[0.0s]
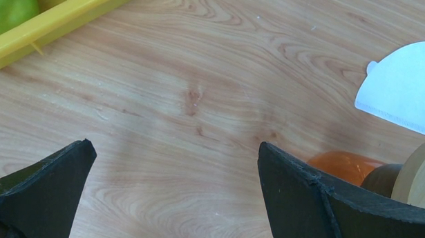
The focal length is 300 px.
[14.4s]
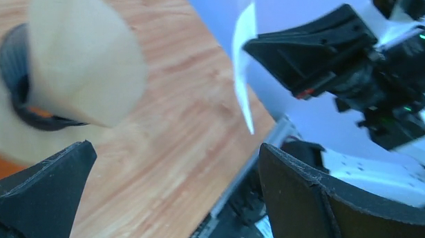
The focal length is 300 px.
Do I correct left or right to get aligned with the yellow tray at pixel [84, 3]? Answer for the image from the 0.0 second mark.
Left.
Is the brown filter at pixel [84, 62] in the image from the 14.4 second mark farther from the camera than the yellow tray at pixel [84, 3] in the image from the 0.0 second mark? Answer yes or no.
No.
